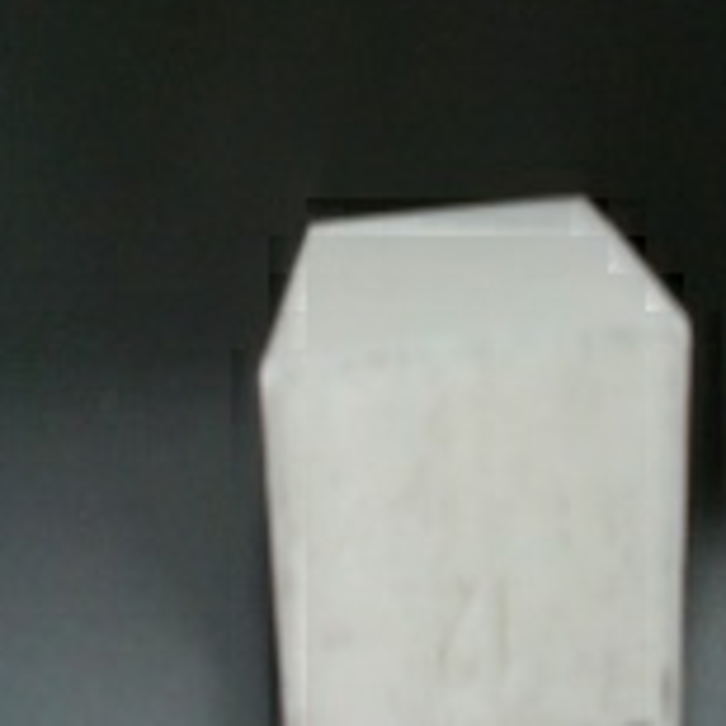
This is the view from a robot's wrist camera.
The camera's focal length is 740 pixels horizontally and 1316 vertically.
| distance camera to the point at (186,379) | 0.084 m. |
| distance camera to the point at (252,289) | 0.082 m. |
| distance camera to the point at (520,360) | 0.050 m. |
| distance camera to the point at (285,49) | 0.078 m. |
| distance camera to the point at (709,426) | 0.082 m. |
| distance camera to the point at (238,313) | 0.082 m. |
